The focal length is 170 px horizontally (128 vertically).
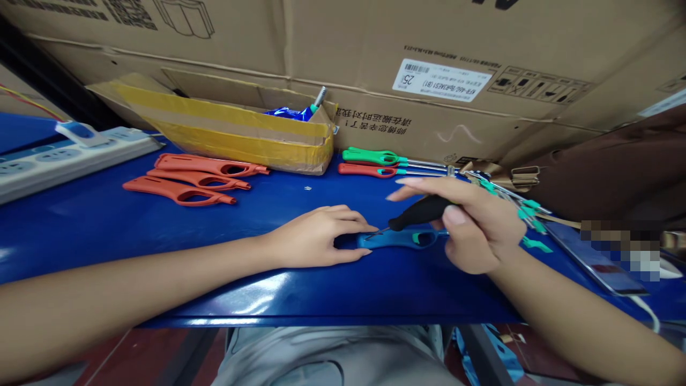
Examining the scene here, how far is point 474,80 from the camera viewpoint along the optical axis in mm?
271

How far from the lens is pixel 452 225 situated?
0.398ft

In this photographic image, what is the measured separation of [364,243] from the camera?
0.790ft

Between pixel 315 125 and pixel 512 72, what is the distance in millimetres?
317

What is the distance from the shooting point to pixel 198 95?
0.993 feet

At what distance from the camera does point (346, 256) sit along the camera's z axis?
0.21 meters

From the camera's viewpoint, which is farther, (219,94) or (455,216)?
(219,94)

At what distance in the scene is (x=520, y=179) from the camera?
0.39 meters

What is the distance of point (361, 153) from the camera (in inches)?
15.09

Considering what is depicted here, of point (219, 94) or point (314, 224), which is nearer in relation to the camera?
point (314, 224)

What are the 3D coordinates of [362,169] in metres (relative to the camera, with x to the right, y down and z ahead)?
(0.029, -0.065, 0.366)

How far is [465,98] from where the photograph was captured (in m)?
0.30

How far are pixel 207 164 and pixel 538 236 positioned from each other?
634 millimetres

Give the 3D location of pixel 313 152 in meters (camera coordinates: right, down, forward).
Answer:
(-0.057, -0.087, 0.278)

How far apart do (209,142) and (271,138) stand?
11.6cm

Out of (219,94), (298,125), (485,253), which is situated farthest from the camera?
(219,94)

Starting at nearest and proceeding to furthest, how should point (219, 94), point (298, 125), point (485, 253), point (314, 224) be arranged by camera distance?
point (485, 253) < point (314, 224) < point (298, 125) < point (219, 94)

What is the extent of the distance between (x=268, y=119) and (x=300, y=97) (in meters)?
0.11

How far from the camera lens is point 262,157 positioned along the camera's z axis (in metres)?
0.29

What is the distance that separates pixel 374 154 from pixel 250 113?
0.25 meters

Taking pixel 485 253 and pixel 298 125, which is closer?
pixel 485 253

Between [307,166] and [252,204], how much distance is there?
0.12 meters

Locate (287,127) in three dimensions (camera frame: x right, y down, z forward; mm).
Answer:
(-83, -117, 232)
